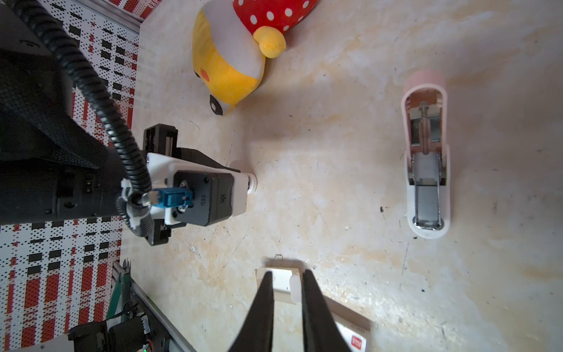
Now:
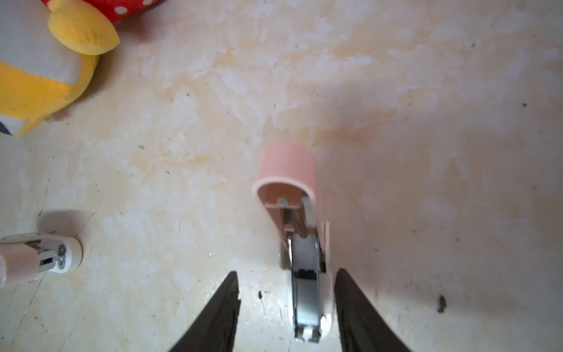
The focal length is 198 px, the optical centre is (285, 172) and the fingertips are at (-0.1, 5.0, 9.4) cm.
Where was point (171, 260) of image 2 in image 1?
[311, 188]
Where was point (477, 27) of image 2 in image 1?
out of view
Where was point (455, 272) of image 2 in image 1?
out of view
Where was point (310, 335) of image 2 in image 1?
[430, 226]
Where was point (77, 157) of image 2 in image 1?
[248, 129]
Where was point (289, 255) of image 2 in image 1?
[413, 168]
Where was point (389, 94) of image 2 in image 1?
[512, 37]
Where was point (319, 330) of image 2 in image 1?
[438, 223]
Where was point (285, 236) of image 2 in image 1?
[411, 152]
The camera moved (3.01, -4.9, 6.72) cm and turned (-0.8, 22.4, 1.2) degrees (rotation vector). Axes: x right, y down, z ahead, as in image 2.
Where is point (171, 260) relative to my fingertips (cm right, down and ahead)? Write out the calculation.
Same point in image 1: (311, 188)
Lens distortion: small
With the camera's turn undone = (311, 188) rotated by (0.8, -22.4, -1.2) degrees = (233, 186)
Disparity in y = 186 - 260 = -74 px
Pixels from centre = 186 - 172 = 14 px
Depth = (focal length × move down - pixels from centre × move ahead) / disparity = (198 × (-4.9) - 14 × 6.72) / (-74) = (-970.2 - 94.08) / (-74) = -1064.28 / (-74) = 14.4 cm
Right of the camera ≈ -8.4 cm
Down from the camera ≈ 6.0 cm
From the fingertips = (right, down, depth) - fingertips = (-8.4, 6.0, 14.4) - (-0.1, 5.0, 9.4) = (-8.3, 1.0, 5.0) cm
Would closing now pinch that exact spot? no
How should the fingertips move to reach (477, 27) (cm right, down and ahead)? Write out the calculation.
Same point in image 1: out of view, so can't triangulate
Depth by eye ≈ 10.7 cm
Right of the camera ≈ 10.4 cm
Down from the camera ≈ -7.4 cm
From the fingertips = (right, down, depth) - fingertips = (10.4, -7.4, 10.7) - (-0.1, 5.0, 9.4) = (10.5, -12.4, 1.3) cm
Would closing now pinch that exact spot? no
